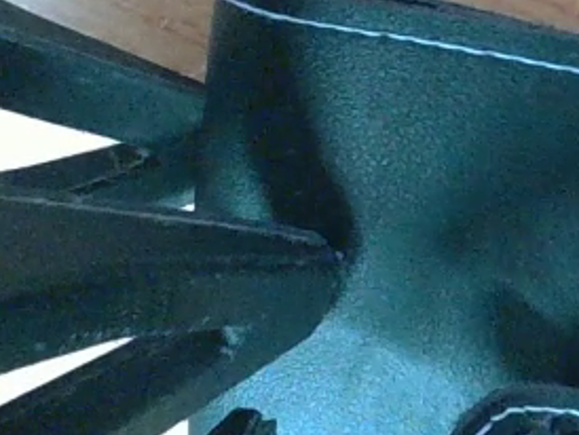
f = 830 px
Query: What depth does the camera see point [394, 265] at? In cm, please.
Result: Approx. 10 centimeters
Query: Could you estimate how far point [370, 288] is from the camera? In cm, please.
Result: Approx. 11 centimeters
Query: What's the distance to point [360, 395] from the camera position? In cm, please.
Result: Approx. 11 centimeters
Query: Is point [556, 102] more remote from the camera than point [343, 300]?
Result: No
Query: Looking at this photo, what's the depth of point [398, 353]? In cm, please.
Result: Approx. 11 centimeters
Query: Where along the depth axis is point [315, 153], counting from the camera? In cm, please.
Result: Approx. 10 centimeters
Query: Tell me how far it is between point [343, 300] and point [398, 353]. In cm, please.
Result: Approx. 1 centimeter
